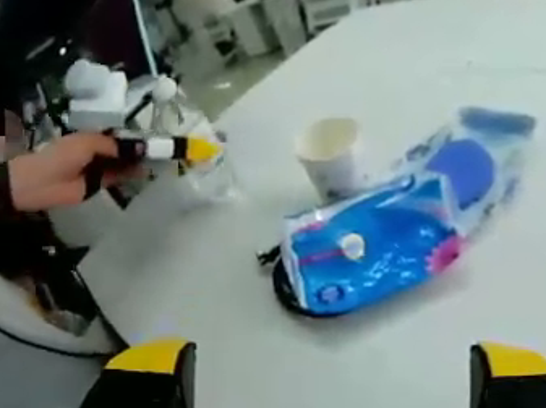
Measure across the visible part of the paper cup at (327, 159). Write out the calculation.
Actual size ≈ 5.1 cm
Edges: (301, 162), (359, 156)
Size in pixels = √((359 - 301)² + (162 - 156)²) = 58 px
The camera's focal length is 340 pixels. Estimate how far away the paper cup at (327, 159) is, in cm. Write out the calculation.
Distance = focal length × actual size / size in pixels = 340 × 5.1 / 58 = 29.9 cm
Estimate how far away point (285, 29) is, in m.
3.153
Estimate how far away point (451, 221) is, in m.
0.254
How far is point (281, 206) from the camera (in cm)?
39.9
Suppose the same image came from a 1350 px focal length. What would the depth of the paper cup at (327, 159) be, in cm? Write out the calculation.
Distance = focal length × actual size / size in pixels = 1350 × 5.1 / 58 = 118.7 cm
